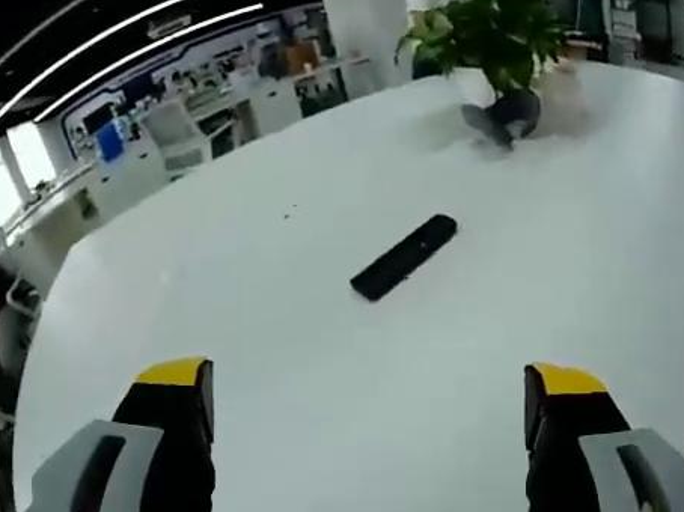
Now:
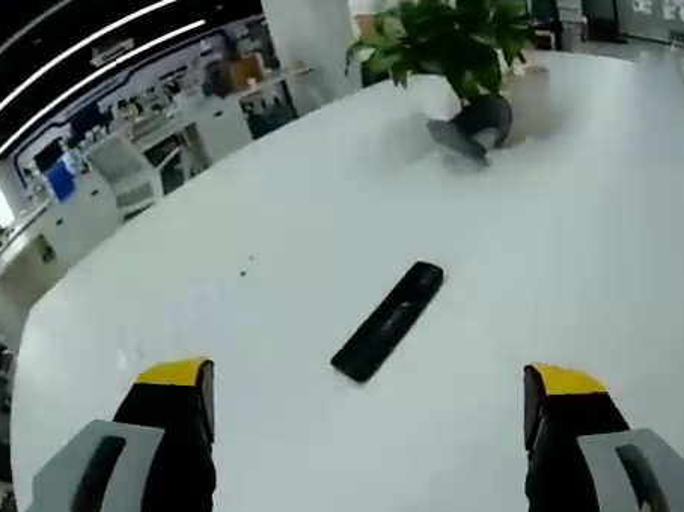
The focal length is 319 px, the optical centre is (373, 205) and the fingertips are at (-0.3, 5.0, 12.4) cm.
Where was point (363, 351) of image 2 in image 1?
[379, 278]
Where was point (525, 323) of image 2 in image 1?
[524, 286]
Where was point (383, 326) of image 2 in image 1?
[398, 260]
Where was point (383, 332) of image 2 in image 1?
[397, 264]
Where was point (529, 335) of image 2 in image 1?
[527, 298]
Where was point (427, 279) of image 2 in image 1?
[442, 229]
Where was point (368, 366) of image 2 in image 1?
[382, 287]
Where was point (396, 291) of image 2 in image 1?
[414, 235]
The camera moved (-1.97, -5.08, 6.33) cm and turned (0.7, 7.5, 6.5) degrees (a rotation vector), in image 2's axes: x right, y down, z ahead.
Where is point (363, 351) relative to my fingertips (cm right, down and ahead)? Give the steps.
In image 1: (379, 278)
Lens distortion: too large to triangulate
Estimated depth: about 27.1 cm
Right of the camera: about -0.9 cm
Down from the camera: about 13.4 cm
Offset = (right, down, depth) - fingertips = (-0.9, 13.4, 27.1) - (-0.3, 5.0, 12.4) = (-0.6, 8.4, 14.7) cm
Is that point where the fingertips would close? no
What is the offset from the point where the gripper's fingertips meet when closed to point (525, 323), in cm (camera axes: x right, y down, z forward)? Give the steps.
In image 1: (524, 286)
Lens distortion: too large to triangulate
Estimated depth: about 25.9 cm
Right of the camera: about 14.1 cm
Down from the camera: about 11.0 cm
Offset = (right, down, depth) - fingertips = (14.1, 11.0, 25.9) - (-0.3, 5.0, 12.4) = (14.4, 6.0, 13.5) cm
Is that point where the fingertips would close? no
